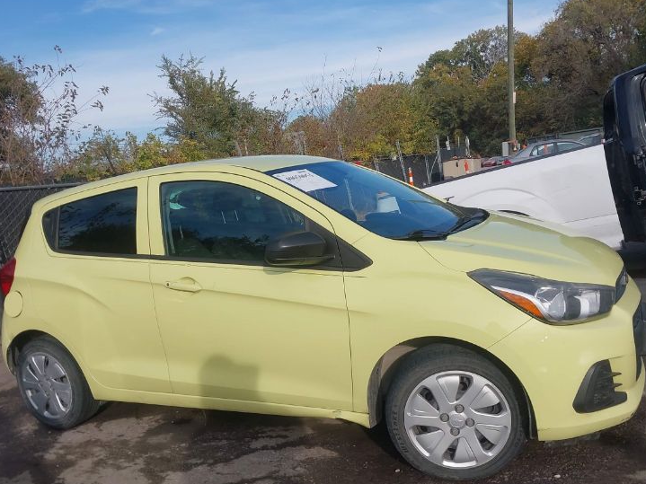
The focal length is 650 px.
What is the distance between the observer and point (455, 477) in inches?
129

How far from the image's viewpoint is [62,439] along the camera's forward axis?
14.5ft

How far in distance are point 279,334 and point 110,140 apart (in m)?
11.1

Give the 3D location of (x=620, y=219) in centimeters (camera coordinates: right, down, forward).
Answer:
(284, -21, 628)

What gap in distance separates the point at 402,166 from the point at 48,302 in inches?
584

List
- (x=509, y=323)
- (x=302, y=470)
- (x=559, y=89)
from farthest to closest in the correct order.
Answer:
(x=559, y=89) > (x=302, y=470) > (x=509, y=323)

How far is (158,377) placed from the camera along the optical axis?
4.00 metres

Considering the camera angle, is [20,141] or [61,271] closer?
[61,271]

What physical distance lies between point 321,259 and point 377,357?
1.93 ft

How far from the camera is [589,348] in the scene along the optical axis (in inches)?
121

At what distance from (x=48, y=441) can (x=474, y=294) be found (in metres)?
3.15

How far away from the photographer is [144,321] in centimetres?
397

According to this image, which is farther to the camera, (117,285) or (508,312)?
(117,285)

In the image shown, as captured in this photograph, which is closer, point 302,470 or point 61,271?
point 302,470

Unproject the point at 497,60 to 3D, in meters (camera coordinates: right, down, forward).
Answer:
(19.21, -20.00, 72.56)

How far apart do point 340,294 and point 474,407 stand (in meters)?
0.87

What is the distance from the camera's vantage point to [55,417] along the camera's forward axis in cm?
448

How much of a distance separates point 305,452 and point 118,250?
5.69ft

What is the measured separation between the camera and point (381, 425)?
4068 mm

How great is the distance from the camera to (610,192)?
6.77 meters

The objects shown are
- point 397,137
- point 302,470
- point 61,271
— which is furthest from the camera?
point 397,137

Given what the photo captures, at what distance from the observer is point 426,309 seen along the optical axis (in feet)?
10.4

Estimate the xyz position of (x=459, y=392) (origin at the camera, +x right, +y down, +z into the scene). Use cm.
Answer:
(67, 75, 321)
